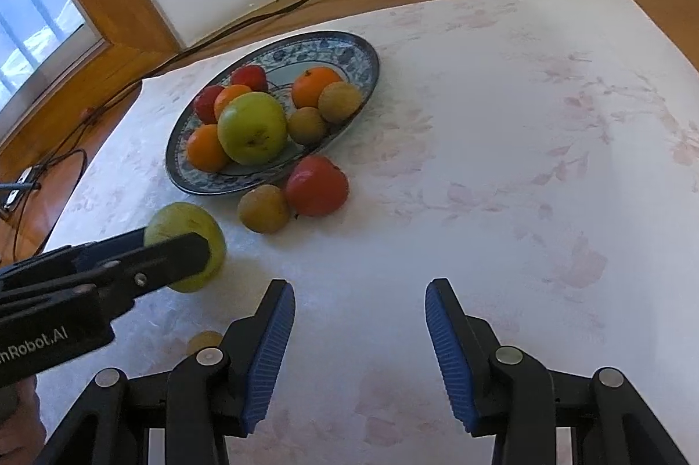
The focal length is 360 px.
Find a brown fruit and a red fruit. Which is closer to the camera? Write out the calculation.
Brown fruit: pixel (307, 127), depth ≈ 20.6 cm
Red fruit: pixel (317, 185), depth ≈ 17.3 cm
Comparison: 17.3 < 20.6
Closer: red fruit
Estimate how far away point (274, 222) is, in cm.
18.4
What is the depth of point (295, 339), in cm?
15.3
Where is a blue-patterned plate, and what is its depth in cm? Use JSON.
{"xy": [343, 51], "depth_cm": 26.9}
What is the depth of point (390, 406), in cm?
12.4
